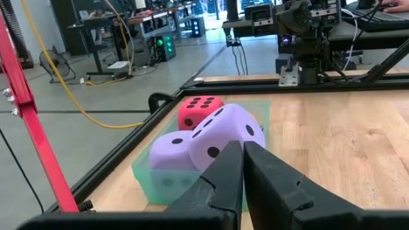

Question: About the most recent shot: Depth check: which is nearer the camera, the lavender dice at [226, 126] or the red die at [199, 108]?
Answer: The lavender dice.

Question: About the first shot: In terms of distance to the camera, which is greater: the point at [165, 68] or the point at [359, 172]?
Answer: The point at [165, 68].

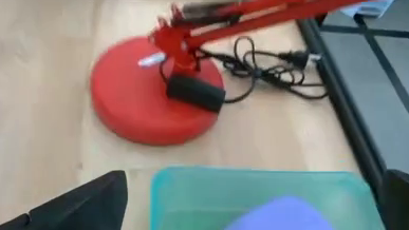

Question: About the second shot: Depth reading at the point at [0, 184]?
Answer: 30.7 centimetres.

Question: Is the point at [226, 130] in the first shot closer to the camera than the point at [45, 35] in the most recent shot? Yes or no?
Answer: Yes.

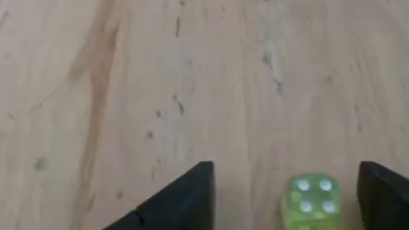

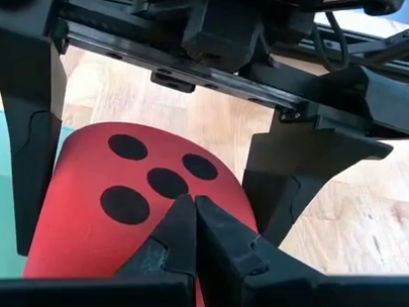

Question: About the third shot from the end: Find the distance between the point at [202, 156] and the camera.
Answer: 35.5 centimetres.

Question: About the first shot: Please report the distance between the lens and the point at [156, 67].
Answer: 448.9 centimetres.

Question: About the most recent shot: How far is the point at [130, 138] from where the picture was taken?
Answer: 12.8 centimetres.

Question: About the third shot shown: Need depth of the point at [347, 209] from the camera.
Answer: 10.6 centimetres.

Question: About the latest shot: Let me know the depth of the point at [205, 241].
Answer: 8.5 centimetres.

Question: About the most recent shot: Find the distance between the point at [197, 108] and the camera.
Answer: 26.1 centimetres.

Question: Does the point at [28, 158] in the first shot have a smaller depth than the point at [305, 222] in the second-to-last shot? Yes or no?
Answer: No.

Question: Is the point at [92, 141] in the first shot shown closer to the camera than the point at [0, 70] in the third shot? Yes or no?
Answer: No.

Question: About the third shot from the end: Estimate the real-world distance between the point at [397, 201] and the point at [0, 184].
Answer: 32.1 centimetres.

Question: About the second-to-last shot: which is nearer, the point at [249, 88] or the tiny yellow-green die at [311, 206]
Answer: The tiny yellow-green die at [311, 206].

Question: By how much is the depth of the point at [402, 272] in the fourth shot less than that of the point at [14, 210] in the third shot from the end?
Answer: 5.3 centimetres.

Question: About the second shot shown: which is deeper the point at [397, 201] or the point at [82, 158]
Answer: The point at [82, 158].

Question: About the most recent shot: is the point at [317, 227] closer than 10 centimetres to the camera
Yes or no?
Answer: No.

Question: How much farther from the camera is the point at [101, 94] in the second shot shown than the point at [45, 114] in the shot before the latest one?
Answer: 23.1 centimetres.

